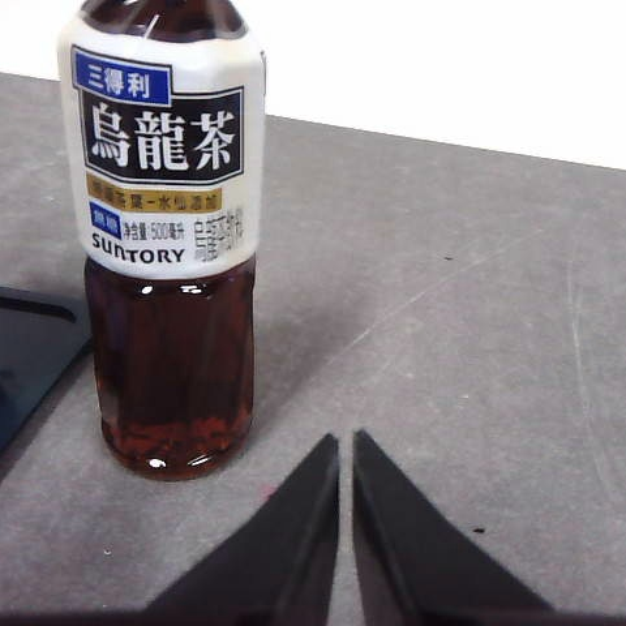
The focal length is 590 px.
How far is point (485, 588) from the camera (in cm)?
7.0
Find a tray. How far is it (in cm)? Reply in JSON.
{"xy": [41, 329], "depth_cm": 30.9}
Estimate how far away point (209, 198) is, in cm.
18.2
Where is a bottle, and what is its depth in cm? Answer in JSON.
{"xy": [163, 77], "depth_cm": 15.9}
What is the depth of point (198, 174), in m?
0.18
